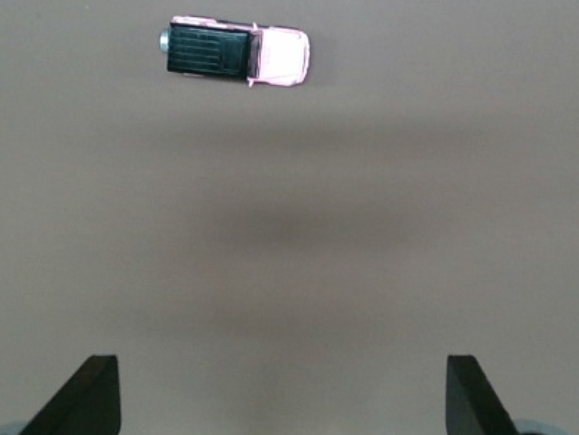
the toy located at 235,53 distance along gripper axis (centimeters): 33.8
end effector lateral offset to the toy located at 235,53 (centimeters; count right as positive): -6.4
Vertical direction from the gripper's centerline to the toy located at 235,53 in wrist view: up
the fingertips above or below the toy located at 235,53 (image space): below
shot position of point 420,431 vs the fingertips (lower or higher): lower
